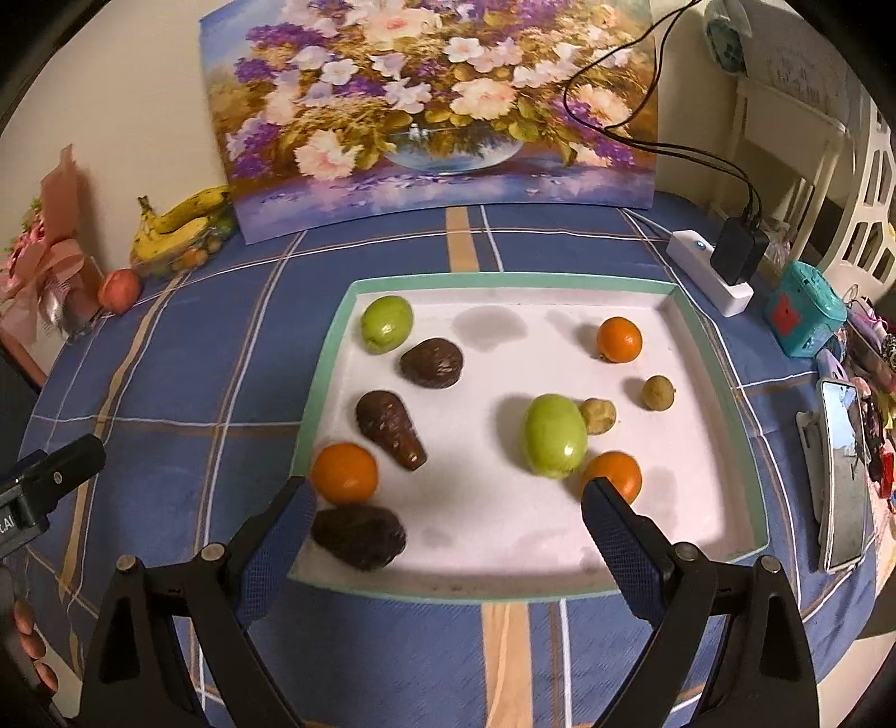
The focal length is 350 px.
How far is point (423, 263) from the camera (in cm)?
32.0
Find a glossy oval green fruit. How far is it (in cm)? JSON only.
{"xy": [555, 435], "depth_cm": 17.5}
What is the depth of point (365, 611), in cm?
16.2
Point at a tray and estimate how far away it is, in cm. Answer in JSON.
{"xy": [493, 529], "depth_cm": 18.4}
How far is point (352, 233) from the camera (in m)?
0.378
